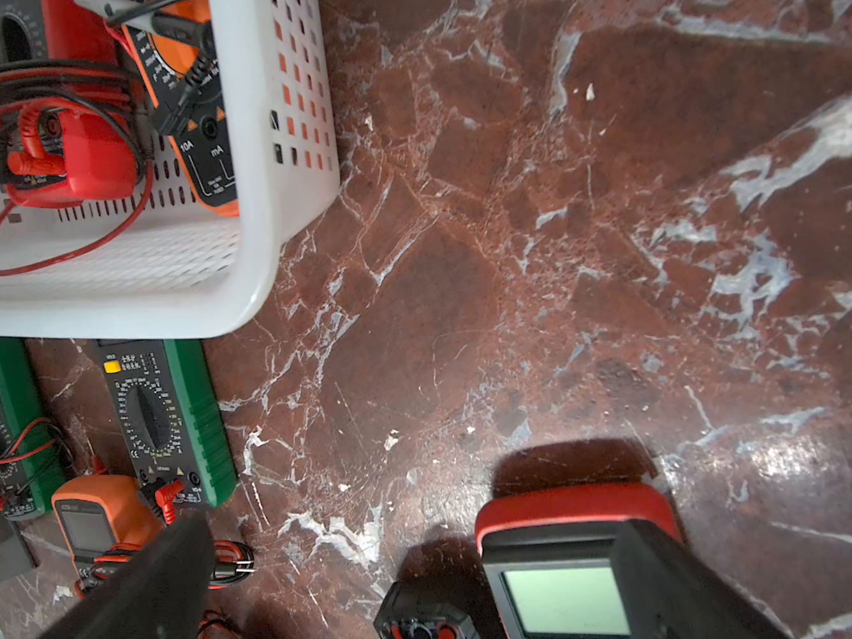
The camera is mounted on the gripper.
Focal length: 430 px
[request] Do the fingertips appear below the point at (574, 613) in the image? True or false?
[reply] false
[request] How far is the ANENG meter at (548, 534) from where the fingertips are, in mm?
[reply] 126 mm
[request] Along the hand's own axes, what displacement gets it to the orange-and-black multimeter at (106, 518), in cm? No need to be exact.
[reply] left by 23 cm / down by 20 cm / forward by 15 cm
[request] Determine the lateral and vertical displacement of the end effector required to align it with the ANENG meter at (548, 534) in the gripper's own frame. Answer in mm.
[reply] right by 62 mm / down by 89 mm
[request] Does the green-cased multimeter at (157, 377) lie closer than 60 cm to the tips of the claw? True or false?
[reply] true
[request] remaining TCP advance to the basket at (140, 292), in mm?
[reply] 86 mm
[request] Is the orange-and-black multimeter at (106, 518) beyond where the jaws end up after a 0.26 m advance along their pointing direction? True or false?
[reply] false
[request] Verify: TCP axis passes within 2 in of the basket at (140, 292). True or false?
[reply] false
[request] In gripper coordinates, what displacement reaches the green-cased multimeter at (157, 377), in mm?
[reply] left by 168 mm / down by 88 mm / forward by 168 mm
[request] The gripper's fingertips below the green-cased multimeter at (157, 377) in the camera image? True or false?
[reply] true
